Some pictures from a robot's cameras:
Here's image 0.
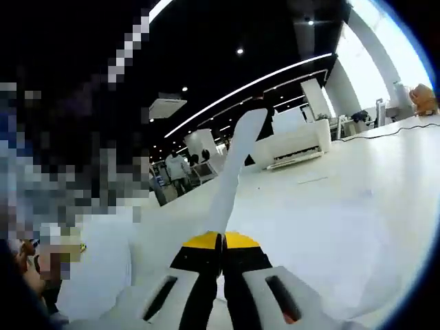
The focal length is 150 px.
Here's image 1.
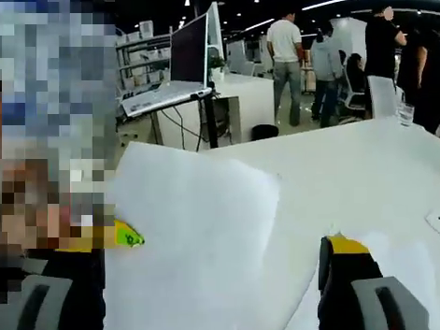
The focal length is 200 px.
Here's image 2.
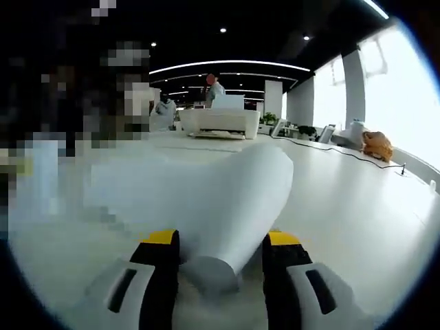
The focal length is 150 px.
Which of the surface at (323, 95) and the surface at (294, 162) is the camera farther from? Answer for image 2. The surface at (323, 95)
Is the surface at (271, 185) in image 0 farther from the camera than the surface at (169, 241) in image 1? Yes
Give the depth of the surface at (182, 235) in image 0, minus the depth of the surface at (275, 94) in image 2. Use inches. -171.4 inches
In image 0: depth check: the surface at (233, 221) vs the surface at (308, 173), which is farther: The surface at (308, 173)
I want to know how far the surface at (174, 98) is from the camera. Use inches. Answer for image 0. 114.2 inches
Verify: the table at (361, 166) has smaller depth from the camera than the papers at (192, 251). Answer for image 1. No
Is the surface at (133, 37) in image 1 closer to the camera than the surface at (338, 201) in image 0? No
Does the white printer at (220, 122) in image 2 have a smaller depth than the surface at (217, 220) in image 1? No
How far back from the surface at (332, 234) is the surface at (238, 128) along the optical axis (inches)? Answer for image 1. 66.3 inches
